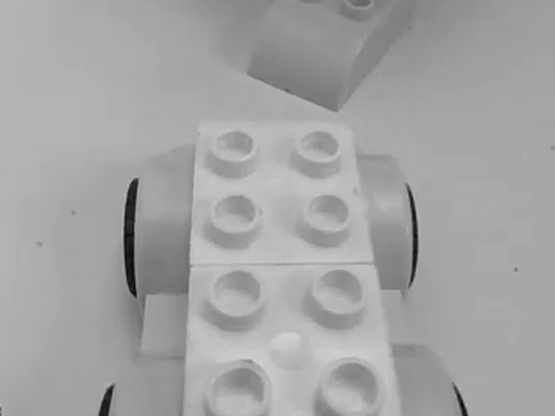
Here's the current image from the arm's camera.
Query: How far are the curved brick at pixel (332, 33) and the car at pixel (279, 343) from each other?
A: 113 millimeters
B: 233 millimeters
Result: A: 113 millimeters
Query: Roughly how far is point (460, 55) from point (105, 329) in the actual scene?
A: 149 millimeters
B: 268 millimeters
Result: A: 149 millimeters
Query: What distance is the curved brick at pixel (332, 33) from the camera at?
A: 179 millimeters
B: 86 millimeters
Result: A: 179 millimeters
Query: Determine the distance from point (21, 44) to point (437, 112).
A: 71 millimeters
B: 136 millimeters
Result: B: 136 millimeters
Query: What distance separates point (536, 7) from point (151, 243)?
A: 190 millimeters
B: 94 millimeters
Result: A: 190 millimeters
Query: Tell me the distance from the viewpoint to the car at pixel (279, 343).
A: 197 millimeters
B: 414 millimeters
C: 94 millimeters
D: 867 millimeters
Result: C: 94 millimeters
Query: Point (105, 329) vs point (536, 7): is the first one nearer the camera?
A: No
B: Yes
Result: B: Yes
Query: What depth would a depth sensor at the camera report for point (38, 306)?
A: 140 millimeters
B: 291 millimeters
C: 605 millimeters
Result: A: 140 millimeters
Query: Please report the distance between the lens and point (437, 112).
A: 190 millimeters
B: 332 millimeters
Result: A: 190 millimeters
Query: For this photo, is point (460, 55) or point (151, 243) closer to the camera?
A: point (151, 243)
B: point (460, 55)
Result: A: point (151, 243)
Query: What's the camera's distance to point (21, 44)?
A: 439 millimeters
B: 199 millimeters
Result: B: 199 millimeters
